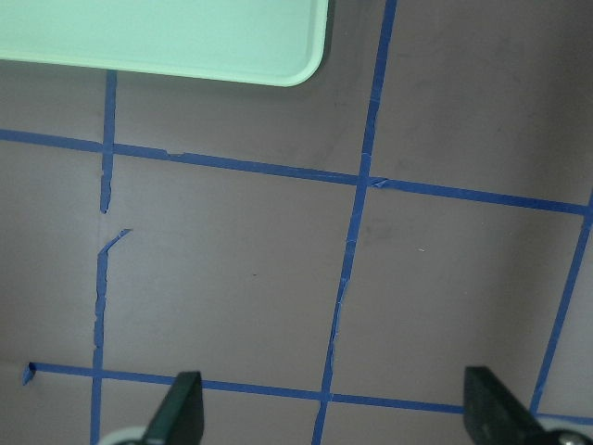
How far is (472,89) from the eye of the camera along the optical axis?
401mm

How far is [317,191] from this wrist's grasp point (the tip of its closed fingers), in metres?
0.271

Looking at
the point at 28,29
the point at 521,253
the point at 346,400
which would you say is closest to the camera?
the point at 28,29

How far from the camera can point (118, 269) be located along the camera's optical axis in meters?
0.426

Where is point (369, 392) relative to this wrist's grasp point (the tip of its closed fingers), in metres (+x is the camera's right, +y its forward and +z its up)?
(0.065, 0.307, -0.125)

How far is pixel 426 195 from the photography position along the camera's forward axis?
0.421 metres

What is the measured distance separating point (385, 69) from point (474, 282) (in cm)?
23.2

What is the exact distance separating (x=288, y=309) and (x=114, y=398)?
0.211 meters

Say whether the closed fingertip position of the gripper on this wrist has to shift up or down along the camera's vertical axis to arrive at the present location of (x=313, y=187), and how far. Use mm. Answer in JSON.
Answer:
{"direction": "up", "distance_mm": 93}

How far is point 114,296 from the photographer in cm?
43.2

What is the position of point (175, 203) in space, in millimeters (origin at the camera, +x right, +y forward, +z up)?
(-118, 414, 20)

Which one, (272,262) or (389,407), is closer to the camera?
(272,262)

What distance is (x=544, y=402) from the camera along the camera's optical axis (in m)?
0.478

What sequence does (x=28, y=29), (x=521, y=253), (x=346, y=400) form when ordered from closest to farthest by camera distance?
(x=28, y=29) < (x=521, y=253) < (x=346, y=400)

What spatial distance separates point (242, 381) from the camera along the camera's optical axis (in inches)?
18.06

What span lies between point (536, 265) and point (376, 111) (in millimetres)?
230

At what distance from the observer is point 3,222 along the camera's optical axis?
1.351 feet

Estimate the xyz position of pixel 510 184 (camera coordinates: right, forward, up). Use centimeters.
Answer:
(20.9, 42.2, 3.8)

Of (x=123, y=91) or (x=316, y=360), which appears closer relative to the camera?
(x=123, y=91)

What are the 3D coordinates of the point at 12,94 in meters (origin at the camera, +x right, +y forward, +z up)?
(-0.258, 0.387, 0.118)

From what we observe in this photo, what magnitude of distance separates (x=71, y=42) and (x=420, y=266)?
1.269 feet

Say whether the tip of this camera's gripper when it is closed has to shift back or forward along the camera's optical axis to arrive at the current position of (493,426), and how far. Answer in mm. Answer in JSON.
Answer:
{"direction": "back", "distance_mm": 38}

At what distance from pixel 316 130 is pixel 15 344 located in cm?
37.6

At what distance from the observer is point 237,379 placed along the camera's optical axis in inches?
18.03

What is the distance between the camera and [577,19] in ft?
1.278

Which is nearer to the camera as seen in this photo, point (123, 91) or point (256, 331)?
point (123, 91)

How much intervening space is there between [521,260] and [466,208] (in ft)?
0.270
